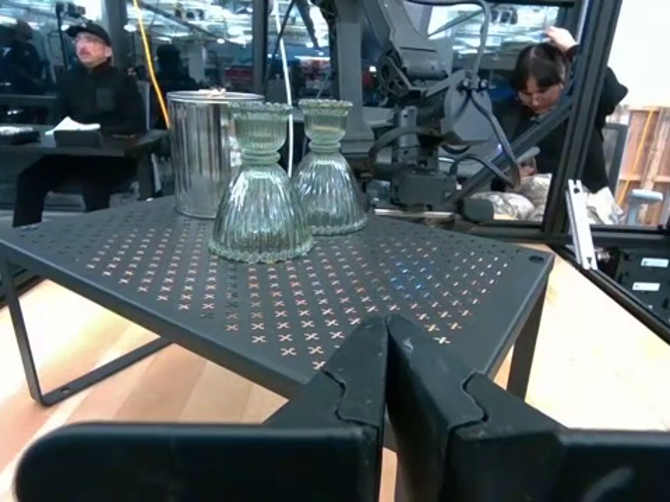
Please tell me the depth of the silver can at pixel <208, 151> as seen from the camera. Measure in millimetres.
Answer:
343
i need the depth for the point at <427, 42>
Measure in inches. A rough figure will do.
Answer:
21
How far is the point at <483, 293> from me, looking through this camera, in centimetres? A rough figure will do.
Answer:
22
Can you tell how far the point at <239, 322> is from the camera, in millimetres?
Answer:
199
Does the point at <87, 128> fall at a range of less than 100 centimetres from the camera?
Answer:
no
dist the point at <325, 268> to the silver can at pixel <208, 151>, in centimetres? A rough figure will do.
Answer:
15
